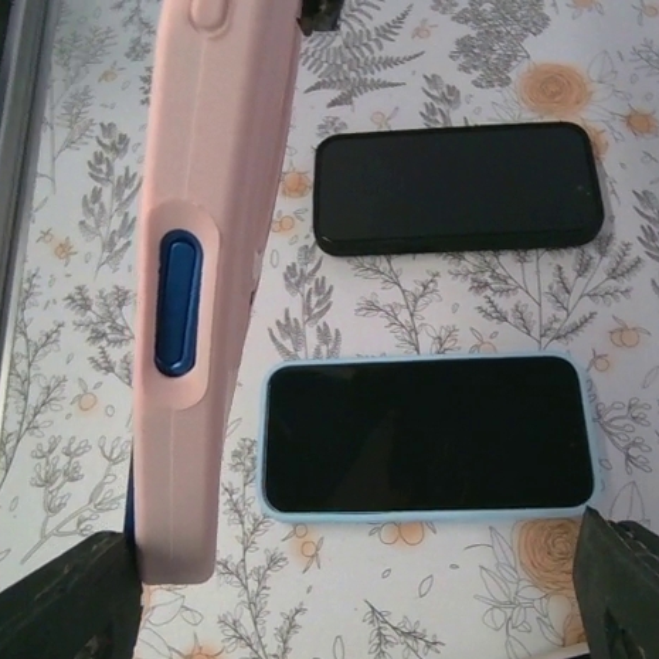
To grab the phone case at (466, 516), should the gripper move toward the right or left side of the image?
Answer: right
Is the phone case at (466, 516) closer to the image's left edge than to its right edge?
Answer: no
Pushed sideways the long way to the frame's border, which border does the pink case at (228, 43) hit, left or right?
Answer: right
